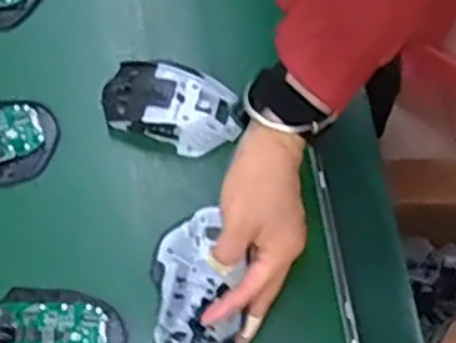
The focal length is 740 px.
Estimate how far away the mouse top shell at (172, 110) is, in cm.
60.5
